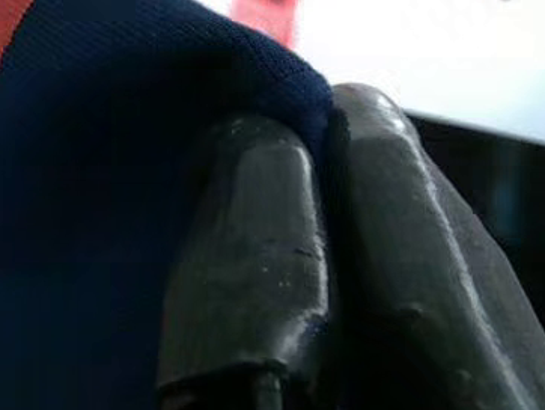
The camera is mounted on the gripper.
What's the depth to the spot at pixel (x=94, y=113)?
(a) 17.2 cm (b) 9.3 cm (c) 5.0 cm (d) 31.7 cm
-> b
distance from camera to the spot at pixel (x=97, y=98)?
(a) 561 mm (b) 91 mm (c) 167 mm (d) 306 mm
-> b
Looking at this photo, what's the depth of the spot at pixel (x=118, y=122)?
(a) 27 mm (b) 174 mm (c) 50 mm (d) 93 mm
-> d
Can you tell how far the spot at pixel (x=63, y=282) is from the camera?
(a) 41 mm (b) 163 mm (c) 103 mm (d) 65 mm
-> c
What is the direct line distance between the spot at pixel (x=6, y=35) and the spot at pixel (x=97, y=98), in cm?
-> 2.0 cm
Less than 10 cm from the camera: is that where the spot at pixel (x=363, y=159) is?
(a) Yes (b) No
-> a
